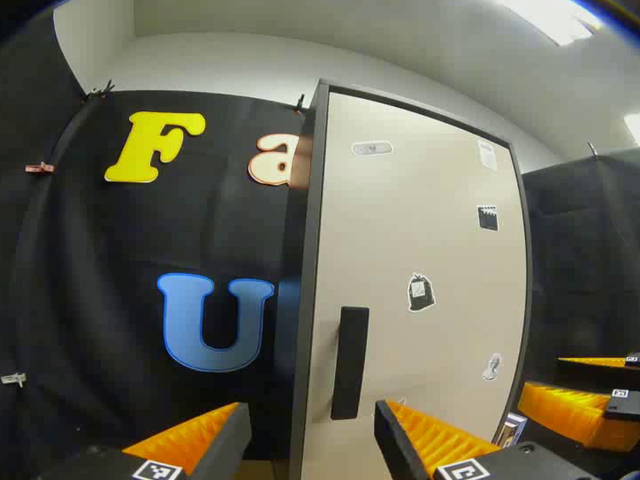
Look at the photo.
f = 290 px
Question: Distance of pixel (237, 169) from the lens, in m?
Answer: 0.841 m

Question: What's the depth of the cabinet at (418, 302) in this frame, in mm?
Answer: 337 mm

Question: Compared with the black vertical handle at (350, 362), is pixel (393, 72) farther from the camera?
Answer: Yes

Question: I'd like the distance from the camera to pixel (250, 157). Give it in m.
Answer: 0.870 m

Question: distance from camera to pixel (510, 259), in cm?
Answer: 38.6 cm

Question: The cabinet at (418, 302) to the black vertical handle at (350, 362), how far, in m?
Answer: 0.128 m

